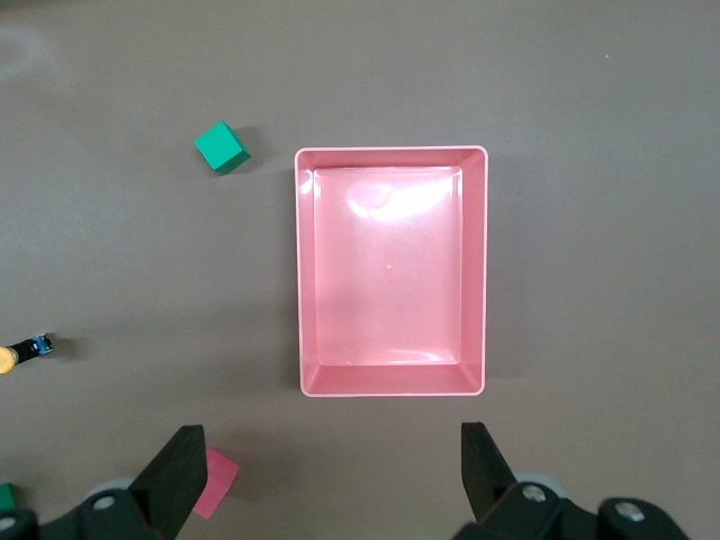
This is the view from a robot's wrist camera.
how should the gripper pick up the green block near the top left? Close the fingers on two opposite side faces, turning the wrist to match the block's angle.
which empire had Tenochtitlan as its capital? The Aztec Empire
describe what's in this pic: An empty pink rectangular bin sits on a grey surface with green and pink blocks, a small black, blue and yellow item at the left edge, and black gripper fingers at the bottom.
gripper pushed 50 centimeters where it points... still short of the pink bin located at x=392, y=151? nope
Move the end effector until it points at the pink bin located at x=392, y=151 — how far in each direction, sideways and vertical? right: 5.2 centimeters, up: 16.7 centimeters
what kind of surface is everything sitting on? It's a plain, smooth grey surface.
